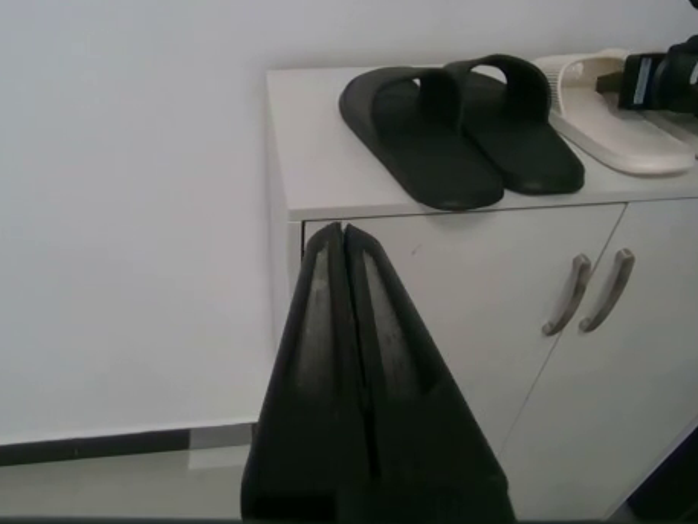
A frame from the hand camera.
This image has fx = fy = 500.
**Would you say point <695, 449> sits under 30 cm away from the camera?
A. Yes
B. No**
B

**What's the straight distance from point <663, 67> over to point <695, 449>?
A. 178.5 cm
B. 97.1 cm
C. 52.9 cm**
C

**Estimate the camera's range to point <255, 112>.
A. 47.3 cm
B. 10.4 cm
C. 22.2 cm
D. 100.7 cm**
A

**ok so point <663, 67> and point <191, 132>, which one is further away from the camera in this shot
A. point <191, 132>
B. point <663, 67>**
A

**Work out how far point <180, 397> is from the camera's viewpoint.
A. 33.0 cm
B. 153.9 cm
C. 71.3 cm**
C

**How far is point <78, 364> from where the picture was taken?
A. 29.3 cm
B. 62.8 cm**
B

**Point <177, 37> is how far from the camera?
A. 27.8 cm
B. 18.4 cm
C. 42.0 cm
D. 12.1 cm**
C

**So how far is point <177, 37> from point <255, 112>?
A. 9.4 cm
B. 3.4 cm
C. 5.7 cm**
A

